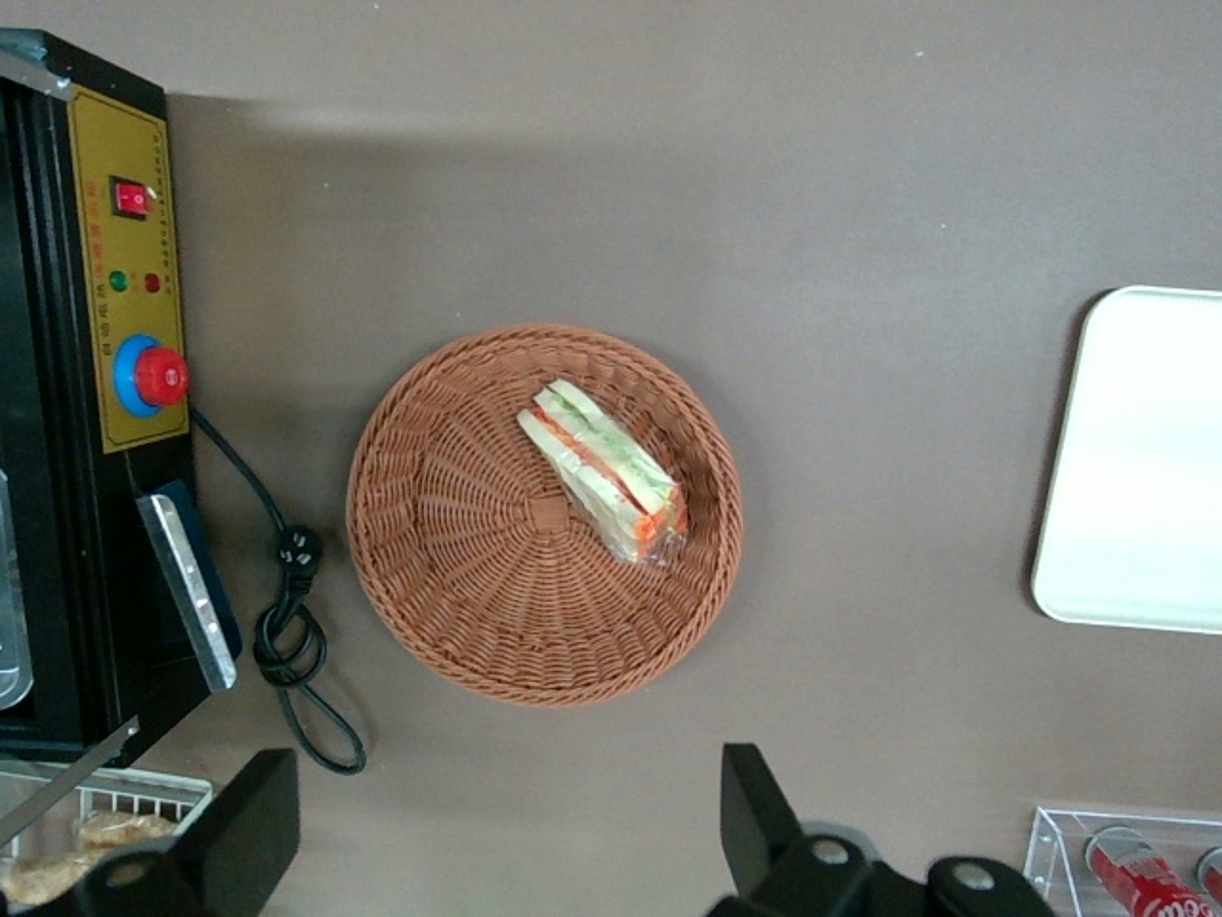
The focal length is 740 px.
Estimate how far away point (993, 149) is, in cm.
53.8
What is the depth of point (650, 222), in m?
0.557
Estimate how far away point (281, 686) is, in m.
0.611
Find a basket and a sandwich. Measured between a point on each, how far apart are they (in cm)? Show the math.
Basket: pixel (459, 574), depth ≈ 59.6 cm
Sandwich: pixel (604, 470), depth ≈ 52.3 cm
Offset in the image plane ≈ 14.4 cm
Depth offset = 59.6 − 52.3 = 7.3 cm
Straight-line distance = √(offset in the image plane² + depth offset²) = √(14.4² + 7.3²) = 16.1 cm
